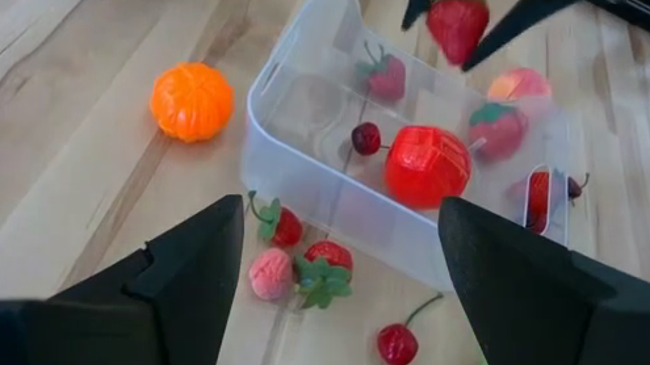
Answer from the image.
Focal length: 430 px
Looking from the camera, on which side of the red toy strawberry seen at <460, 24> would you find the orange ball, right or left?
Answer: left
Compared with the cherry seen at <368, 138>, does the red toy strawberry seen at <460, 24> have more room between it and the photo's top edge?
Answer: no
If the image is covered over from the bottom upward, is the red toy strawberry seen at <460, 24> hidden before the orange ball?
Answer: no
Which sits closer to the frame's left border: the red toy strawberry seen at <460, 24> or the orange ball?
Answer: the orange ball
